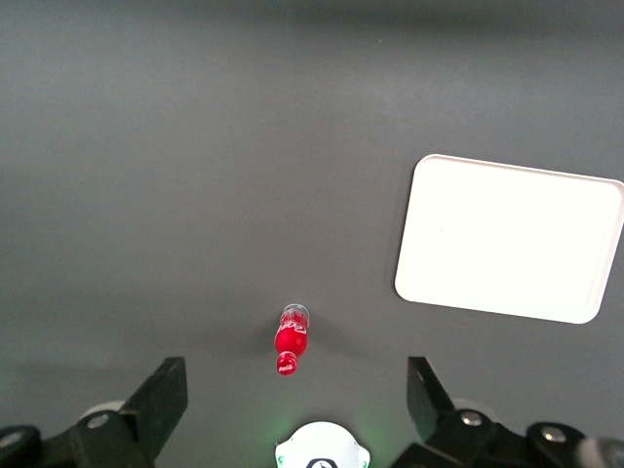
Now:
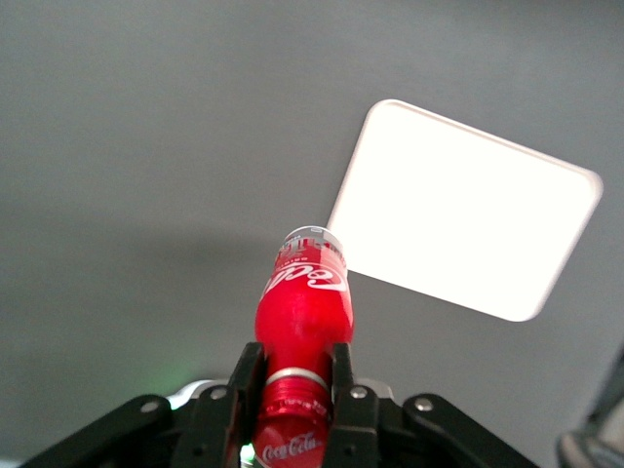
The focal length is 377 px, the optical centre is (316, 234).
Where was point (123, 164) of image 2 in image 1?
[218, 248]
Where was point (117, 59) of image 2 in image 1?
[205, 167]
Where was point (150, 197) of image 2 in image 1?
[243, 270]
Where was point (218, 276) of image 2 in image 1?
[308, 327]
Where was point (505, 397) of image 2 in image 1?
[587, 395]
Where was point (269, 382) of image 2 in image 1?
moved
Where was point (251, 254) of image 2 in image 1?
[333, 304]
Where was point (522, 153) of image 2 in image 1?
[550, 176]
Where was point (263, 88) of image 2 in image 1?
[323, 166]
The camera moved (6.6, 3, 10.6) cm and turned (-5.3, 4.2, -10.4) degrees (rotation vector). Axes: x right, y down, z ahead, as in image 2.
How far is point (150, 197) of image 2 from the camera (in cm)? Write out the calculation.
In image 1: (243, 270)
Lens distortion: small
Without the rotation = (243, 270) rotated by (5.3, -4.2, 10.4) degrees = (212, 219)
Shift in x = 212 - 150 = 62 px
Pixels from centre = 212 - 316 = -104 px
Depth = (focal length * move right - pixels from centre * move ahead) / shift = (377 * 6.6 - (-104) * 10.6) / 62 = (2488.2 - (-1102.4)) / 62 = 3590.6 / 62 = 57.9 cm
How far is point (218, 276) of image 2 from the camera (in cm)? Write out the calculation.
In image 1: (308, 327)
Lens distortion: small
Without the rotation = (308, 327) rotated by (5.3, -4.2, 10.4) degrees = (267, 286)
Shift in x = 267 - 218 = 49 px
Pixels from centre = 267 - 316 = -49 px
Depth = (focal length * move right - pixels from centre * move ahead) / shift = (377 * 6.6 - (-49) * 10.6) / 49 = (2488.2 - (-519.4)) / 49 = 3007.6 / 49 = 61.4 cm
